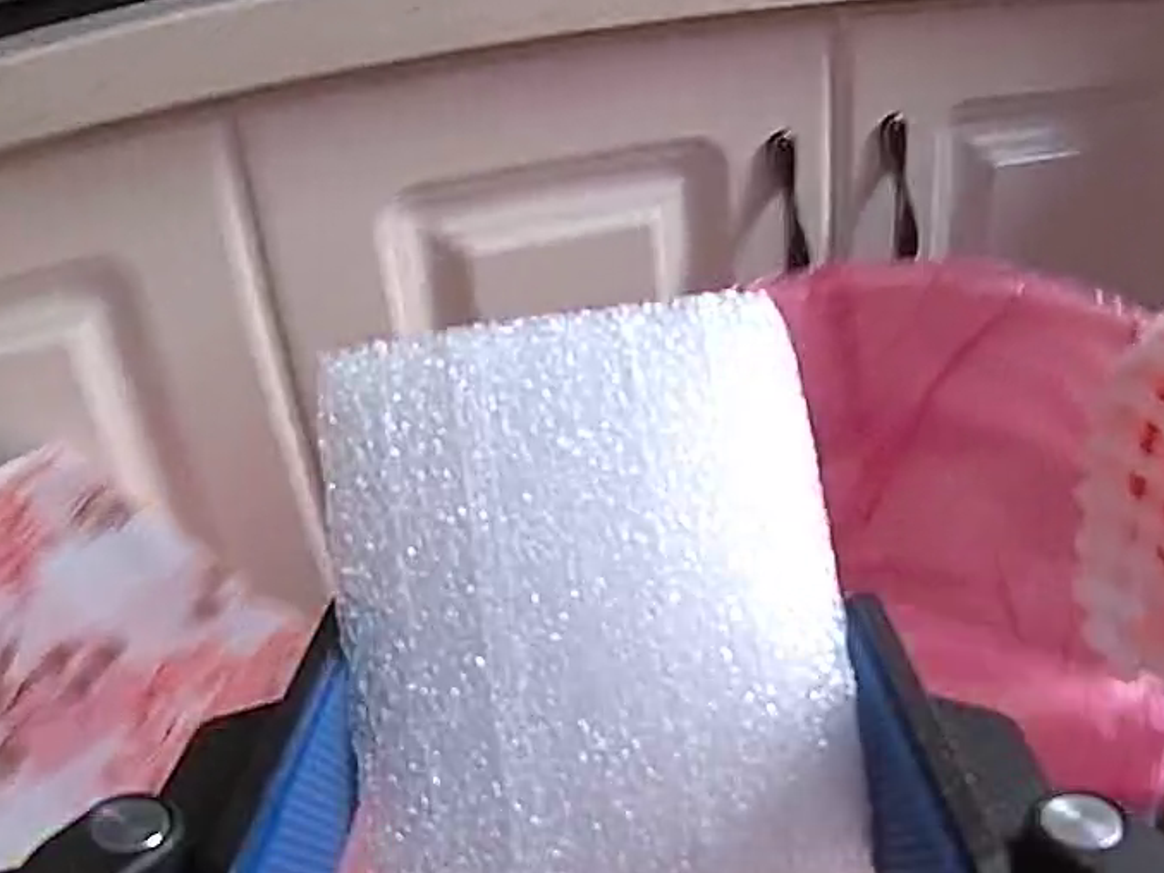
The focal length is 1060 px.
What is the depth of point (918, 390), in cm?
44.0
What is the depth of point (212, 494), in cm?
53.8
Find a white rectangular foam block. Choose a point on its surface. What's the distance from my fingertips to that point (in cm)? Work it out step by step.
Where the fingertips would meet: at (604, 638), depth ≈ 13.1 cm
White rectangular foam block: at (607, 738), depth ≈ 10.1 cm
Forward = object depth - fingertip depth = 10.1 - 13.1 = -3.0 cm
Right of the fingertips ≈ 0.0 cm
Down from the fingertips ≈ 0.3 cm
Straight-line distance = √(forward² + right² + down²) = √((-3.0)² + 0.0² + 0.3²) = 3.0 cm
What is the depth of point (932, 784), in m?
0.083
